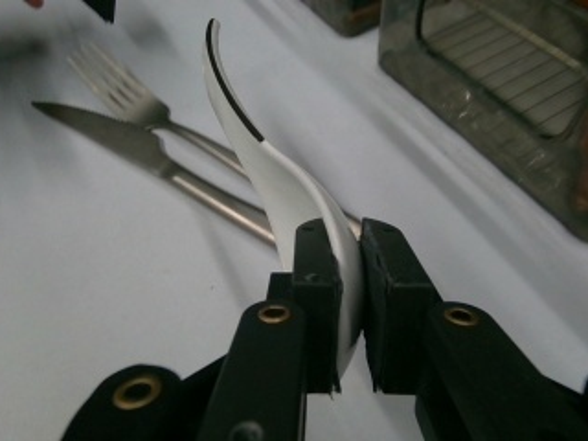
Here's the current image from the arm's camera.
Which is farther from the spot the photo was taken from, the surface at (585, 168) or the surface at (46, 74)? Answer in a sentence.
In this photo, of the surface at (585, 168) and the surface at (46, 74), the more distant one is the surface at (46, 74).
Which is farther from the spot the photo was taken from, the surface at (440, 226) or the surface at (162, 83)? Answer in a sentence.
In this photo, of the surface at (440, 226) and the surface at (162, 83), the more distant one is the surface at (162, 83).
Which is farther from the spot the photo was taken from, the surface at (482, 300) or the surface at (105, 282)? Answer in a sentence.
In this photo, of the surface at (482, 300) and the surface at (105, 282), the more distant one is the surface at (105, 282).
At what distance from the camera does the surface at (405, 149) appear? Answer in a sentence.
Measured from the camera, the surface at (405, 149) is 19.4 cm away.
